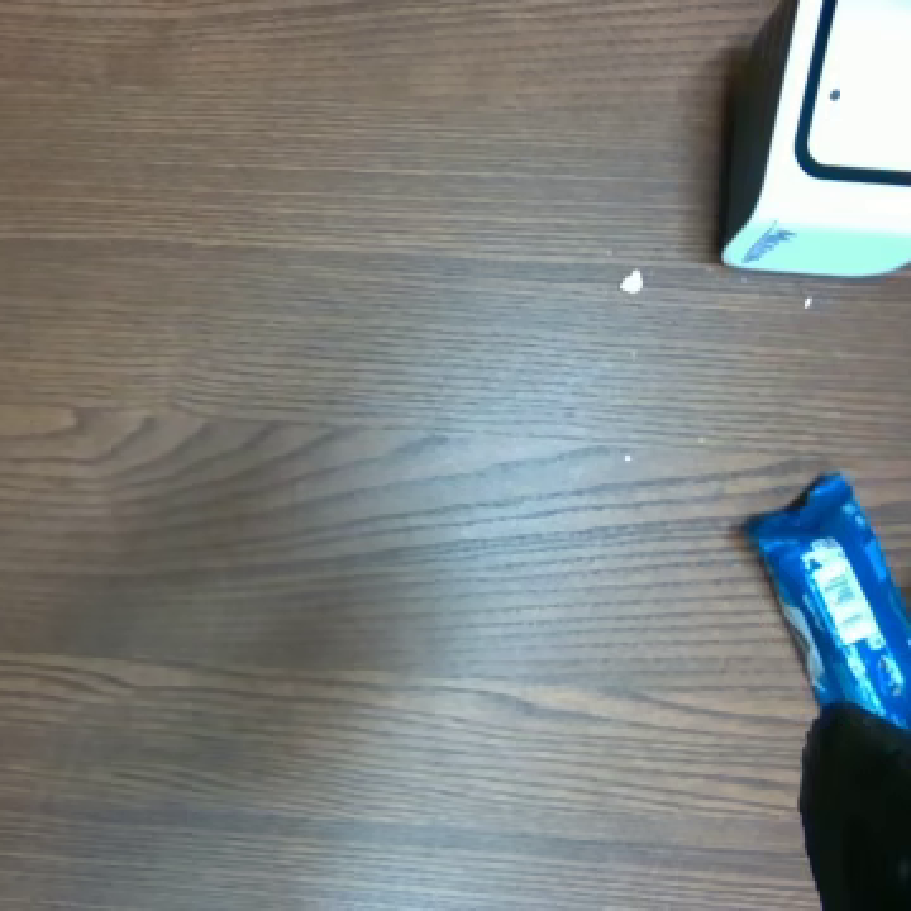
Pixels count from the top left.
In the pointing direction, the distance still to close between the jaws and the long blue packet @ [841, 598] is 239 mm.
The long blue packet @ [841, 598] lies to the gripper's right.
